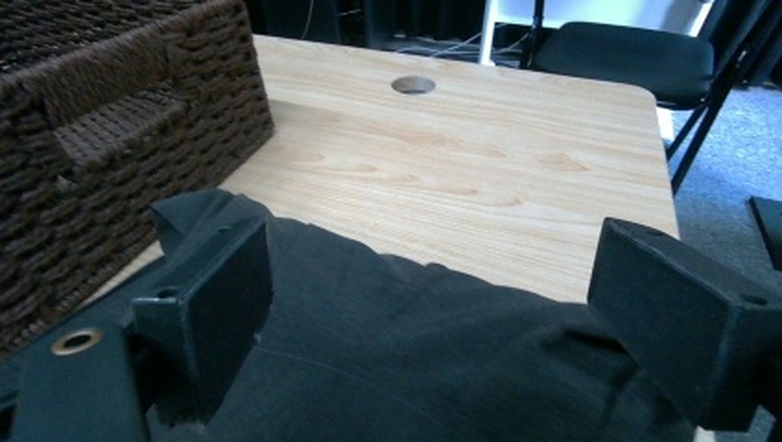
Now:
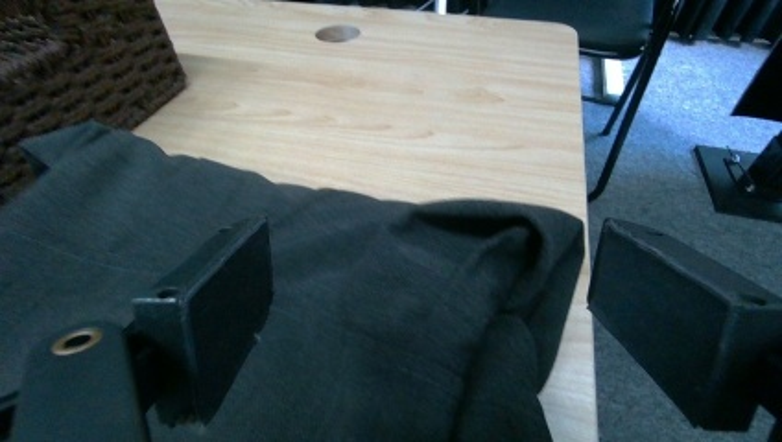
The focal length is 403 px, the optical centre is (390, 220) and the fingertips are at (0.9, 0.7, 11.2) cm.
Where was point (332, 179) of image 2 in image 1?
[426, 246]
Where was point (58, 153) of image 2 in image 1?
[189, 220]
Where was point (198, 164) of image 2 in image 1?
[309, 232]
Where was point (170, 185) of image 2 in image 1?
[291, 257]
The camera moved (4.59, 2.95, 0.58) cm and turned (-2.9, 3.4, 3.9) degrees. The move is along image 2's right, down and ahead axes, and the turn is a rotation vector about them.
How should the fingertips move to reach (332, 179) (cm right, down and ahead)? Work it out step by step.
Same point in image 1: (426, 246)
Lens distortion: small
With the camera's turn undone = (426, 246) rotated by (2.9, -3.4, -3.9) degrees = (403, 224)
Shift in x = 403 - 332 = 71 px
Pixels from centre = 403 - 390 = 13 px
Depth = (focal length * move right - pixels from centre * move ahead) / shift = (403 * 4.59 - 13 * 0.58) / 71 = (1849.77 - 7.54) / 71 = 1842.23 / 71 = 25.9 cm
Right of the camera = (x - centre x) * depth / focal length = (332 - 390) * 25.9 / 403 = -3.7 cm
Down from the camera = (y - centre y) * depth / focal length = (179 - 220) * 25.9 / 403 = -2.6 cm
From the fingertips = (right, down, depth) - fingertips = (-3.7, -2.6, 25.9) - (0.9, 0.7, 11.2) = (-4.6, -3.3, 14.7) cm
Would the fingertips close on that exact spot? no
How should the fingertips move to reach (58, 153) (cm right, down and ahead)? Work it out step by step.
Same point in image 1: (189, 220)
Lens distortion: small
With the camera's turn undone = (189, 220) rotated by (2.9, -3.4, -3.9) degrees = (158, 214)
Shift in x = 158 - 58 = 100 px
Pixels from centre = 158 - 390 = -232 px
Depth = (focal length * move right - pixels from centre * move ahead) / shift = (403 * 4.59 - (-232) * 0.58) / 100 = (1849.77 - (-134.56)) / 100 = 1984.33 / 100 = 19.8 cm
Right of the camera ≈ -16.5 cm
Down from the camera ≈ -3.3 cm
From the fingertips = (right, down, depth) - fingertips = (-16.5, -3.3, 19.8) - (0.9, 0.7, 11.2) = (-17.4, -4.0, 8.6) cm
Would the fingertips close on that exact spot? no
